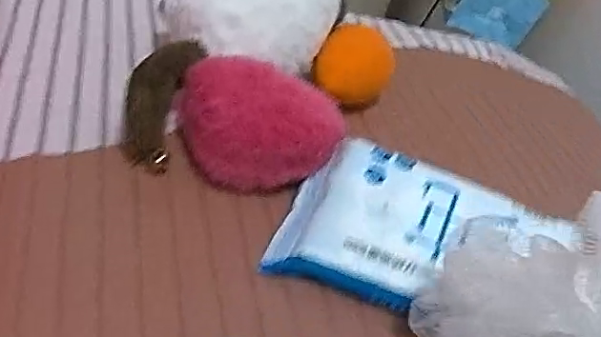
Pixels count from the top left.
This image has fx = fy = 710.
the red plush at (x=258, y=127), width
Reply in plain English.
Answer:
The red plush at (x=258, y=127): about 0.061 meters.
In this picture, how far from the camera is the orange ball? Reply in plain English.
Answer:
Estimated at 0.323 meters.
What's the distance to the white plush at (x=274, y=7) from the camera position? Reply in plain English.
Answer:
Maybe 0.288 meters.
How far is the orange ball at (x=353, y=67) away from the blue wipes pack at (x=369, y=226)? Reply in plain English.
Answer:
Looks like 0.107 meters.
